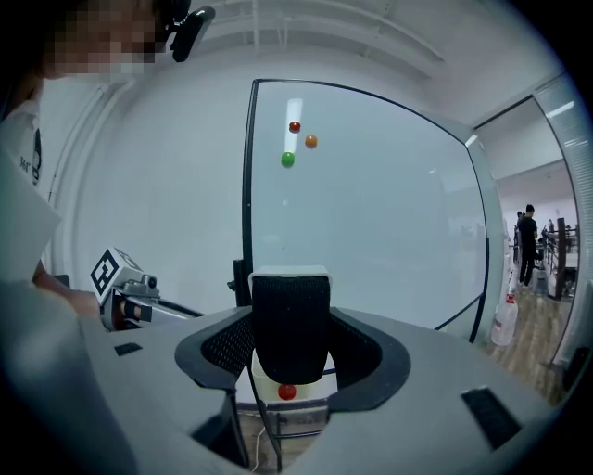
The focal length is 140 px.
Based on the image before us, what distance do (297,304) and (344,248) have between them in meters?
0.243

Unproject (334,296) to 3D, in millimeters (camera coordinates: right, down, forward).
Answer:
(90, 133, 298)

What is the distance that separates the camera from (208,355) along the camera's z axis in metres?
0.046

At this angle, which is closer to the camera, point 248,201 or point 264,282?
point 264,282

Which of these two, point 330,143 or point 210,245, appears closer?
point 210,245

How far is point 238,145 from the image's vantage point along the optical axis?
296 millimetres

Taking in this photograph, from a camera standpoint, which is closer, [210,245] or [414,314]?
[210,245]

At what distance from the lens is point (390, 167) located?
1.094 ft

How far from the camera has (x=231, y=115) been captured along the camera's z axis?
0.974ft

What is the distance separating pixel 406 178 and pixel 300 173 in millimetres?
326

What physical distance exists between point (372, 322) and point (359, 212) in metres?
0.289

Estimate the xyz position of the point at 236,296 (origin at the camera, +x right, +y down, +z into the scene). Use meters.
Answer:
(-0.122, 0.122, 0.269)

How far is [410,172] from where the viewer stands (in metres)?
0.343

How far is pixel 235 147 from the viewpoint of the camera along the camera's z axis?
0.969ft

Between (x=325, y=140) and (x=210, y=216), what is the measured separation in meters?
0.339

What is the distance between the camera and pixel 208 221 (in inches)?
11.22

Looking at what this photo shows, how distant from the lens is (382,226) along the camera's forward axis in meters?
0.319
